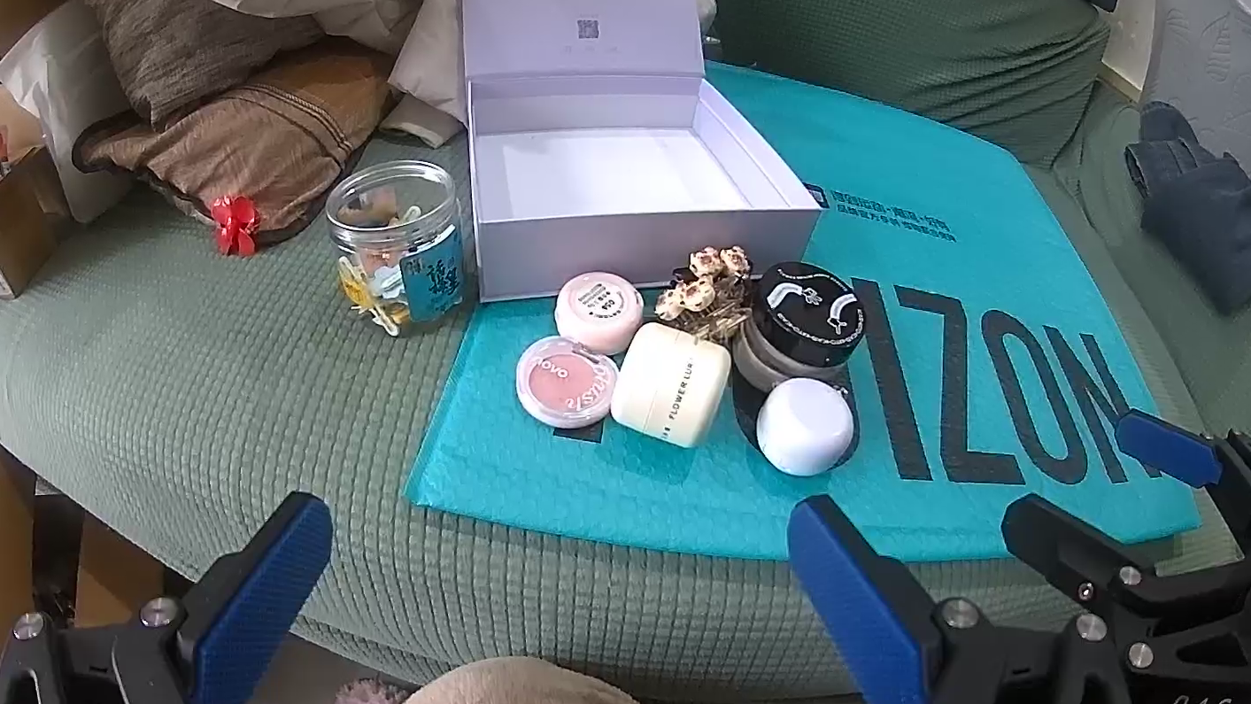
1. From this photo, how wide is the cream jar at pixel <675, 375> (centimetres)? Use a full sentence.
Edge to edge, the cream jar at pixel <675, 375> spans 4.6 cm.
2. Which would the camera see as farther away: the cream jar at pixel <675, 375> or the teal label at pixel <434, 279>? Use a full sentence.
In terms of distance to the camera, between the cream jar at pixel <675, 375> and the teal label at pixel <434, 279> the larger belongs to the teal label.
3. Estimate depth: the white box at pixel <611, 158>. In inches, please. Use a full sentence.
In camera coordinates, the white box at pixel <611, 158> has a depth of 17.3 in.
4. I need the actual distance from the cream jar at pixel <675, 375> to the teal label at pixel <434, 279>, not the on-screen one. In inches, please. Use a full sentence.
A string stretched from the cream jar at pixel <675, 375> to the teal label at pixel <434, 279> would measure 5.5 in.
